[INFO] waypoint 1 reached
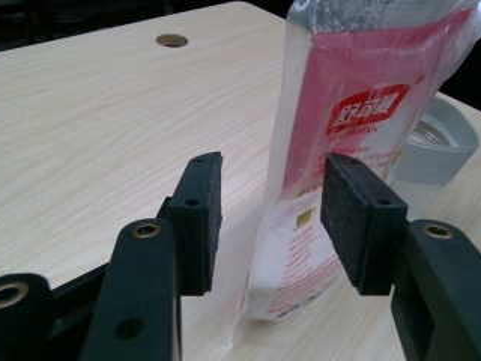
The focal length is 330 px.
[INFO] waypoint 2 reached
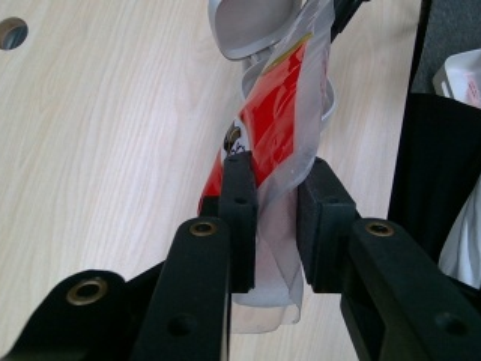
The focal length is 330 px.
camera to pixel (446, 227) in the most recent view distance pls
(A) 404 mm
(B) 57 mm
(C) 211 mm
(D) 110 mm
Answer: (A) 404 mm
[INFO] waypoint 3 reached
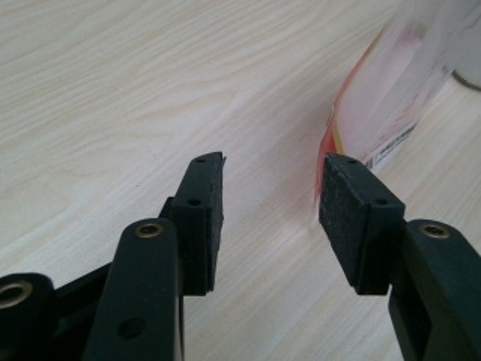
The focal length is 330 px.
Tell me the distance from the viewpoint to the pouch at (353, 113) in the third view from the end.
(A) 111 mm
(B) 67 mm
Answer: (A) 111 mm
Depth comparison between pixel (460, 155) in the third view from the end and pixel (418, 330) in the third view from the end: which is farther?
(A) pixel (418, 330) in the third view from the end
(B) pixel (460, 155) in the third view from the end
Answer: (B) pixel (460, 155) in the third view from the end
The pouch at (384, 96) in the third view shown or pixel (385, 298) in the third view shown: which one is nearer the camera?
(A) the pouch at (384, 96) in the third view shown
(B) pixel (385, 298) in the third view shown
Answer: (A) the pouch at (384, 96) in the third view shown
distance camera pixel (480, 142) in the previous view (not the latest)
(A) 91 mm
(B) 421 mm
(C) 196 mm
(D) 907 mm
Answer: (B) 421 mm
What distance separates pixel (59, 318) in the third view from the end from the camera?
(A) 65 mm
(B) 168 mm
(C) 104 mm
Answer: (A) 65 mm
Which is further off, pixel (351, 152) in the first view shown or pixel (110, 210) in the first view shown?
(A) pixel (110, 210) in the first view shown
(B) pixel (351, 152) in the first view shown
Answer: (A) pixel (110, 210) in the first view shown
